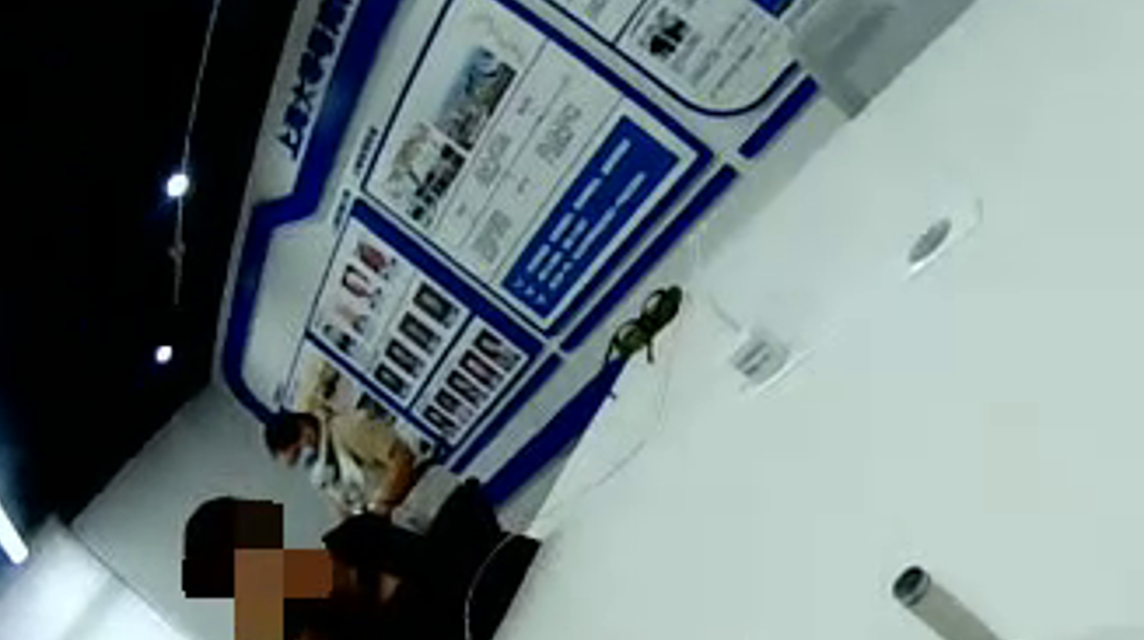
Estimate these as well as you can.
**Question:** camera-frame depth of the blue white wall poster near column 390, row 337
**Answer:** ~363cm

